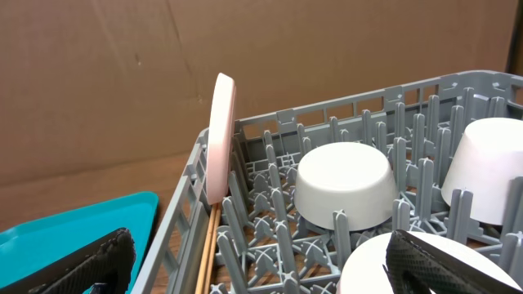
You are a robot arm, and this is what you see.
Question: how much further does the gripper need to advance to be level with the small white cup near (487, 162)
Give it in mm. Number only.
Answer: 140

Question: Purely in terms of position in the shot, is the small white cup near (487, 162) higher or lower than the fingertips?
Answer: higher

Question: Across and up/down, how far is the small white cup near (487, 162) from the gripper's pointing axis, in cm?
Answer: 20.6 to the right; 4.1 down

